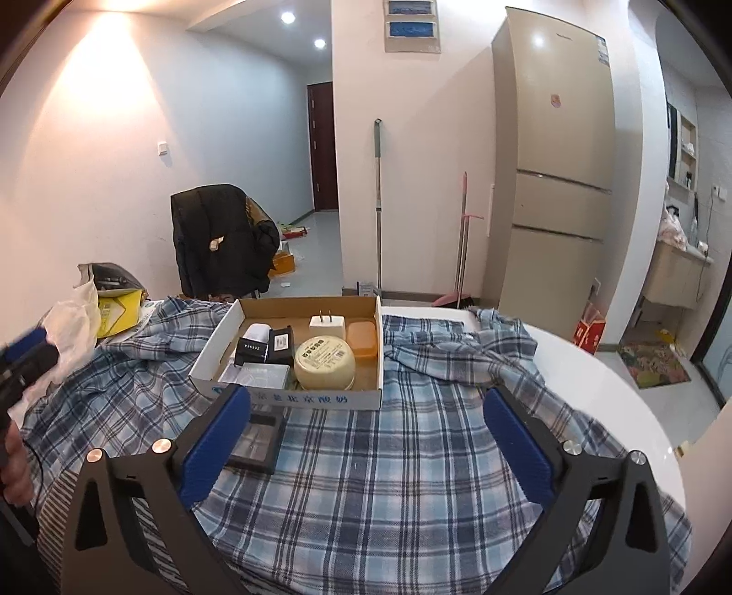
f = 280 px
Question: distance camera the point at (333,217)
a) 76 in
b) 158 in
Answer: b) 158 in

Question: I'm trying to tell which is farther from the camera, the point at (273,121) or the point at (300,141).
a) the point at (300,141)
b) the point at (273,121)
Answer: a) the point at (300,141)

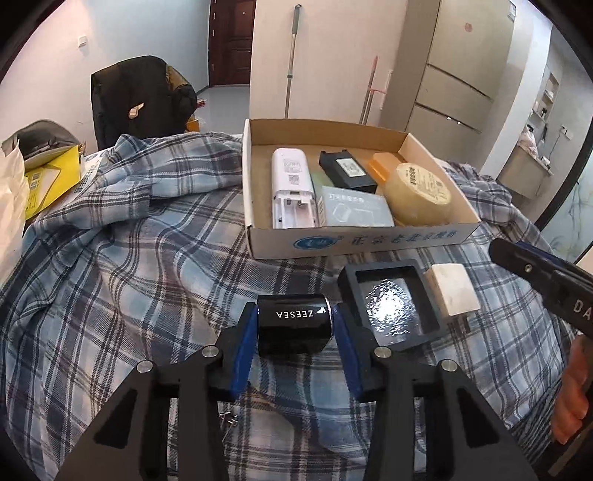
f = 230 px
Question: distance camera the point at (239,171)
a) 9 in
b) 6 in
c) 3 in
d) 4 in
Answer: a) 9 in

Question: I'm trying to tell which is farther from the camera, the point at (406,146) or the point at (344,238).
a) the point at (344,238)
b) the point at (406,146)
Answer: b) the point at (406,146)

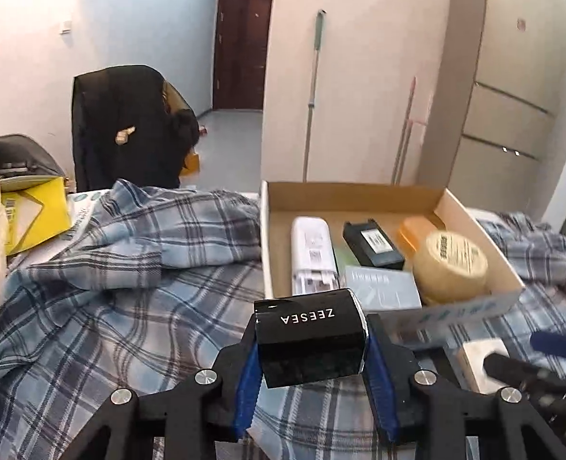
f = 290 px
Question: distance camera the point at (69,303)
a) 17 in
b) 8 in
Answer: b) 8 in

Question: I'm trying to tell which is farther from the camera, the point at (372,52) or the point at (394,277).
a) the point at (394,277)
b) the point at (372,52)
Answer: b) the point at (372,52)

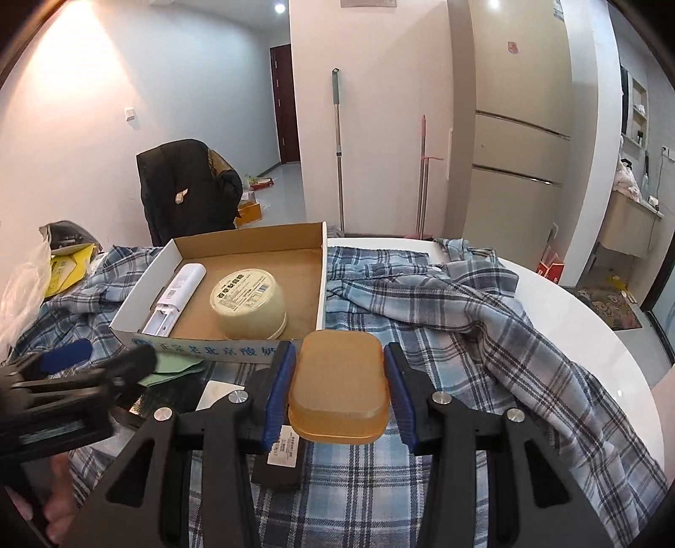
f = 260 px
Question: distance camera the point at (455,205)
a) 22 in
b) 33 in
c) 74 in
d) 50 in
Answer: d) 50 in

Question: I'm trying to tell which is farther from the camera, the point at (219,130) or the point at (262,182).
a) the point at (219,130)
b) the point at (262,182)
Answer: b) the point at (262,182)

